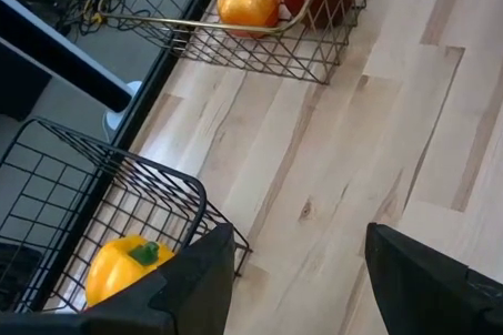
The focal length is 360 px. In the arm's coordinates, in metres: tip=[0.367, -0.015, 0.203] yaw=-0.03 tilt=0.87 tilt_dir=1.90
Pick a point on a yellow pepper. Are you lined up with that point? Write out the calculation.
Yellow pepper: at (130, 255)
Going straight down, the gripper lands at: (386, 305)
Gap right in the picture ≈ -0.220 m
Gap up in the picture ≈ 0.047 m
Picture right, in the arm's axes = (cos(yaw), sin(yaw)) = (cos(-0.03), sin(-0.03)) = (1.000, -0.030)
Picture up, in the arm's axes = (-sin(yaw), cos(yaw)) = (0.030, 1.000)
Move = gap right · picture right + gap up · picture up = -0.220 · (1.000, -0.030) + 0.047 · (0.030, 1.000) = (-0.219, 0.054) m
Target = tip + move = (0.367, -0.015) + (-0.219, 0.054) = (0.148, 0.039) m
Length of the move = √((-0.219)² + 0.054²) = 0.226 m
Lined up (within 0.02 m)? 0.226 ≥ 0.02, so no
